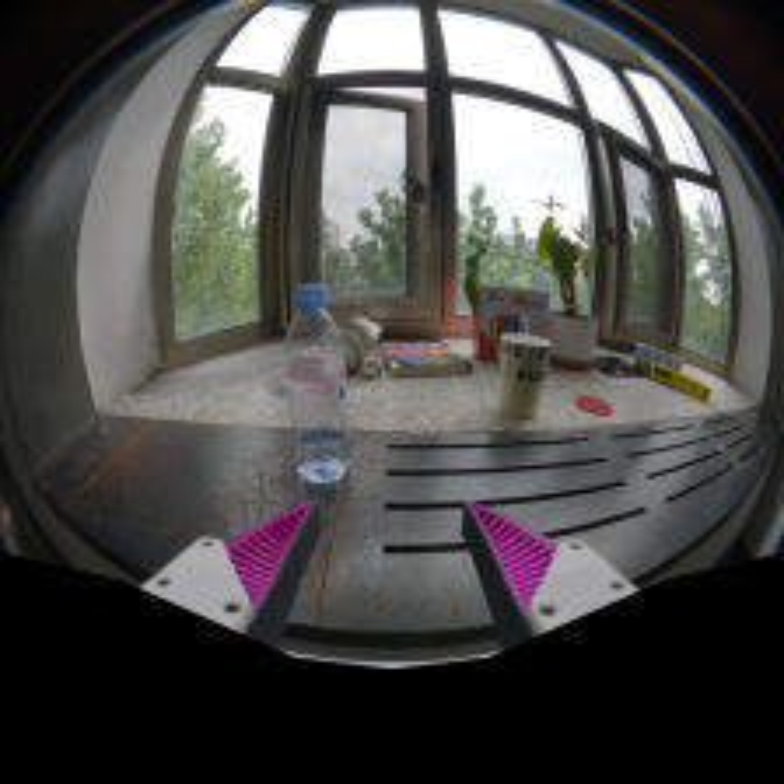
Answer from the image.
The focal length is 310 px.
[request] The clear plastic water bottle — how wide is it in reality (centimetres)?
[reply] 5.6
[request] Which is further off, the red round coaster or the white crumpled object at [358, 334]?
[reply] white crumpled object
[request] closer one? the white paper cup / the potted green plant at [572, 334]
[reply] white paper cup
